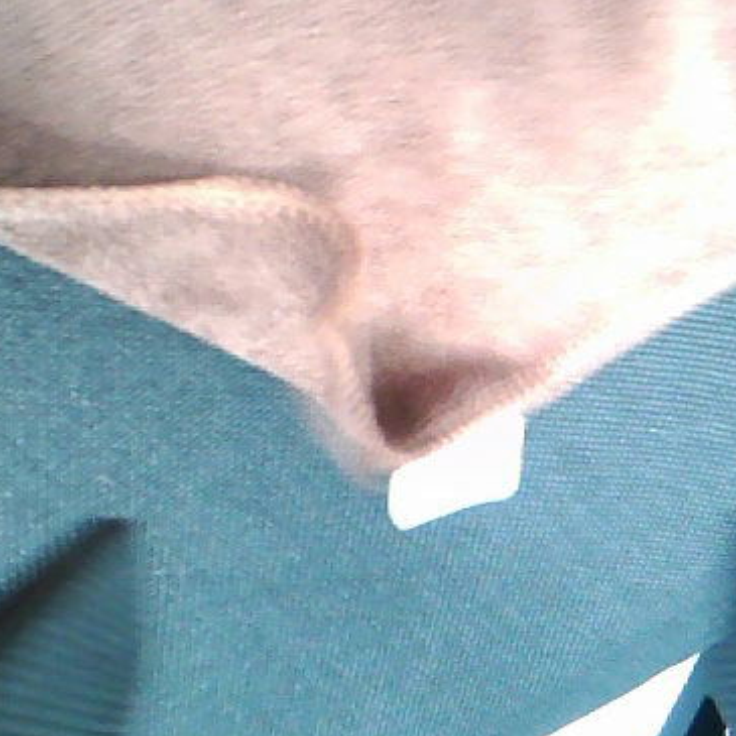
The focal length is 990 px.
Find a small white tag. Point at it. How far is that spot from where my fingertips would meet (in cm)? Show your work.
Where the fingertips would meet: at (433, 586), depth ≈ 12.1 cm
Small white tag: at (474, 470), depth ≈ 21.9 cm
Ahead = object depth - fingertip depth = 21.9 - 12.1 = 9.8 cm
Right of the fingertips ≈ 0.9 cm
Down from the fingertips ≈ 0.0 cm
Total distance = √(ahead² + right² + down²) = √(9.8² + 0.9² + 0.0²) = 9.8 cm
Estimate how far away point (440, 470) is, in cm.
21.6
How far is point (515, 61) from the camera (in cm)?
17.4
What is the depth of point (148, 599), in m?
0.222
